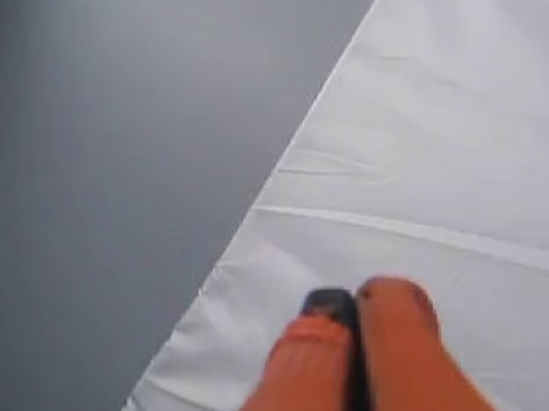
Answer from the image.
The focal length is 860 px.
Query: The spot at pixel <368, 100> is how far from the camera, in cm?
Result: 58.7 centimeters
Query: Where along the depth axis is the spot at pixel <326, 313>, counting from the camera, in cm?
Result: 10.7 centimeters
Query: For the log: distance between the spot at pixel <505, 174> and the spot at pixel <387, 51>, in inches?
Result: 5.3 inches
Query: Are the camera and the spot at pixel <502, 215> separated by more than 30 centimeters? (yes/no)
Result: Yes
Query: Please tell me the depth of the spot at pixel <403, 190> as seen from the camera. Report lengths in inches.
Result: 21.5 inches
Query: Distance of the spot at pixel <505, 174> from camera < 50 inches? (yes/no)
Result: Yes
